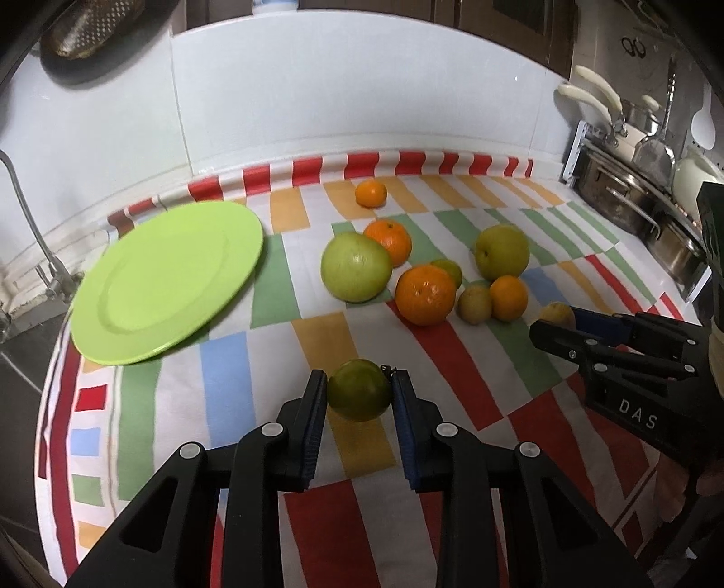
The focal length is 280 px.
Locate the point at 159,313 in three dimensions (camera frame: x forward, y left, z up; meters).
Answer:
(0.186, 0.163, -0.005)

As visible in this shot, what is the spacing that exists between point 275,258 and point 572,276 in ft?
1.010

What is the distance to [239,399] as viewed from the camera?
14.9cm

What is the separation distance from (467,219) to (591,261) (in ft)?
0.599

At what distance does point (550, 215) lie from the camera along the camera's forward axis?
33.1 cm

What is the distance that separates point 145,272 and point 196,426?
0.181m

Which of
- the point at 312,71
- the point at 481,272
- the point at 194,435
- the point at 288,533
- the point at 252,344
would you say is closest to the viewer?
the point at 288,533

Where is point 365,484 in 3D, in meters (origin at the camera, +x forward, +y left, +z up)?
(0.121, -0.003, -0.090)

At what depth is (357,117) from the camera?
0.310 metres

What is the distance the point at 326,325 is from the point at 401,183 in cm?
25.5

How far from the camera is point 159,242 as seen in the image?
0.821 feet

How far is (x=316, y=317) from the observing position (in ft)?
0.632

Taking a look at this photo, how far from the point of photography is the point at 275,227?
269 millimetres

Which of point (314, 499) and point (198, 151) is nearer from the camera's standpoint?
point (314, 499)

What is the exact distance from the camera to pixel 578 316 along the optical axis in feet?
0.475

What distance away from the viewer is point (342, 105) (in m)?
0.291

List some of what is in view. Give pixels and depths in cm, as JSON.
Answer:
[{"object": "small green citrus", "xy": [360, 396], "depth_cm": 10.5}]

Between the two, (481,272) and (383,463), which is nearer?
(383,463)
